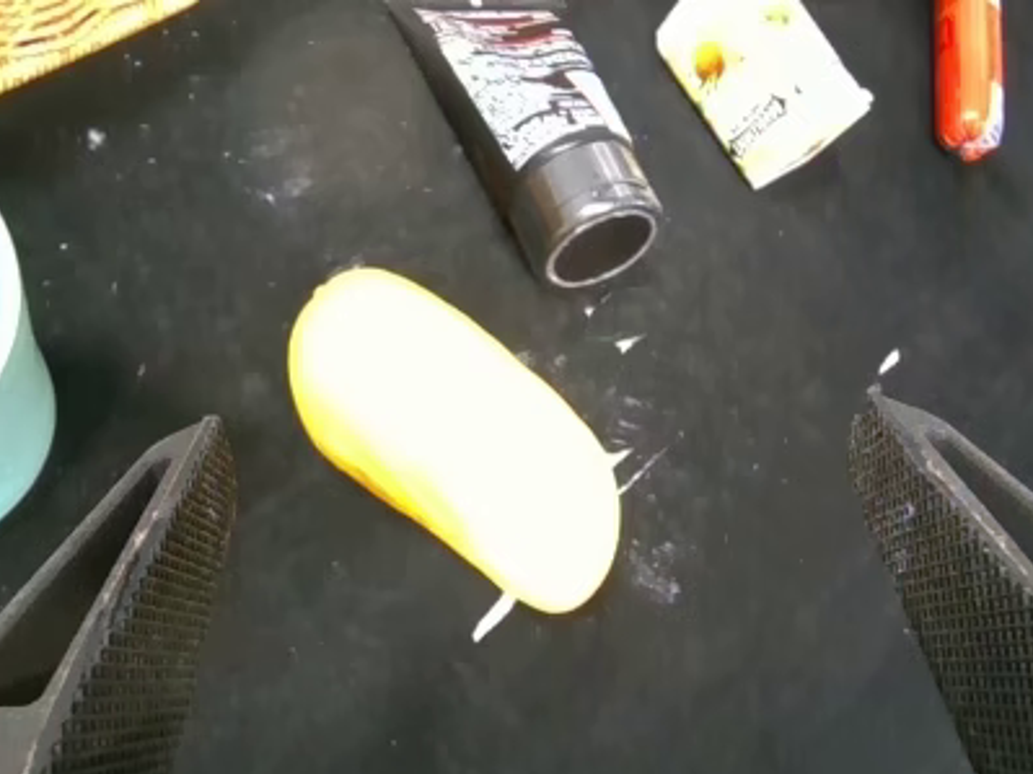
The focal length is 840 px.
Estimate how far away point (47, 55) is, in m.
0.262
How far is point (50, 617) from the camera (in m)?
0.084
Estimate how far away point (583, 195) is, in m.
0.272
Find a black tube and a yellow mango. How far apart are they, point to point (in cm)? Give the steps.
Black tube: at (503, 60), depth ≈ 29.9 cm
Yellow mango: at (428, 412), depth ≈ 23.3 cm
Gap across the image ≈ 13.2 cm
Depth gap = 29.9 - 23.3 = 6.6 cm
Total distance = √(gap across the image² + depth gap²) = √(13.2² + 6.6²) = 14.8 cm
